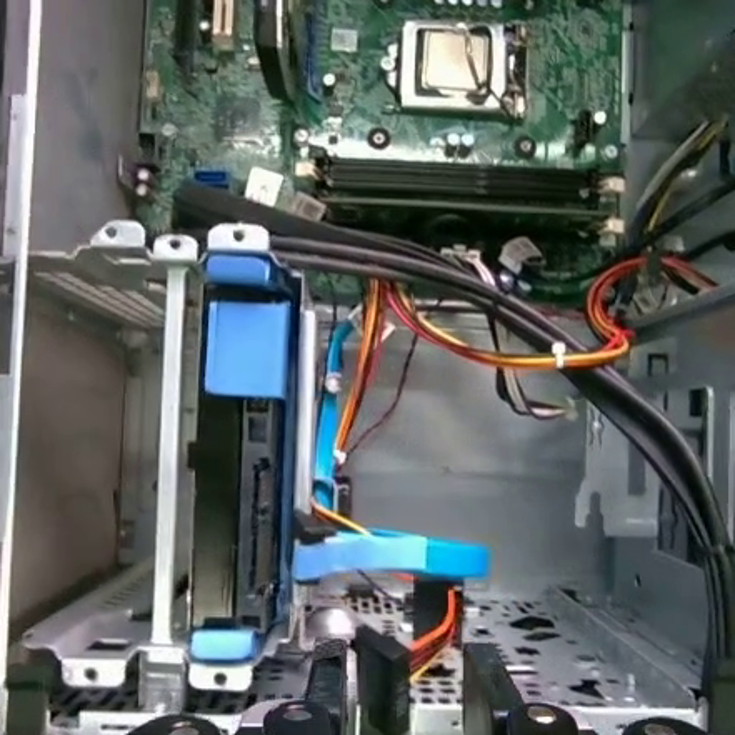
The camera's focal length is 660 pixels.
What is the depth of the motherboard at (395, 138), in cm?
33.1
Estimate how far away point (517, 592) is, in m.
0.341
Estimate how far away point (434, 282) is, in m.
0.268
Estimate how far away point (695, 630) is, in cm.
25.4
